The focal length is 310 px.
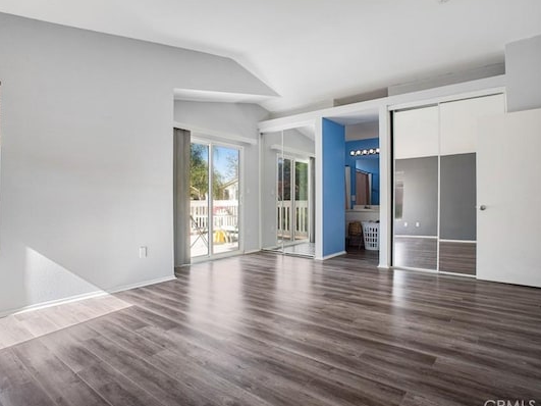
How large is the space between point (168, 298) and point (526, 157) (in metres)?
4.49

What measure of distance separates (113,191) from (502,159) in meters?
4.78

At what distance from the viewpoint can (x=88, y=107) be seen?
3485mm

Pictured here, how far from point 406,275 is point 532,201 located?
68.7 inches

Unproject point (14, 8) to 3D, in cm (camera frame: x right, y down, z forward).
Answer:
(-240, -182, 289)

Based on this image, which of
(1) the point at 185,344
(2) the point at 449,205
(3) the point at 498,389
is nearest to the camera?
(3) the point at 498,389

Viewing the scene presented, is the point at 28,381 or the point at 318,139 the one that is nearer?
the point at 28,381

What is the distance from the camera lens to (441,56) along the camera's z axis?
404 cm

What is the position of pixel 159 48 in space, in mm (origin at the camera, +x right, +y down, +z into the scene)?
(-1471, -2048, 4056)

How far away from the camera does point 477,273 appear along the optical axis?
400 cm

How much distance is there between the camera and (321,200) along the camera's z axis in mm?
5518

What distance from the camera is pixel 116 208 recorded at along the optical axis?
3.74 meters

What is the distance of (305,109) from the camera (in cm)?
592

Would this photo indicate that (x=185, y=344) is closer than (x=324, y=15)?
Yes

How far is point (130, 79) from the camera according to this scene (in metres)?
3.84

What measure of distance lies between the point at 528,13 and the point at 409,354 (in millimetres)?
3709

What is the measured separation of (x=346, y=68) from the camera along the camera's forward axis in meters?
4.62

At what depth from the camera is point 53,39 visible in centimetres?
322

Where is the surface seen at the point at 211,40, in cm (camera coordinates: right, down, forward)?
(-77, -211, 396)

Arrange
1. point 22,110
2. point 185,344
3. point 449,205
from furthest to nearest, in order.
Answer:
point 449,205, point 22,110, point 185,344

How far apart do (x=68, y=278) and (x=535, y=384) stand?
13.3ft

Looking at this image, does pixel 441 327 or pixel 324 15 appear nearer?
pixel 441 327

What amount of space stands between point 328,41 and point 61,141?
341 cm
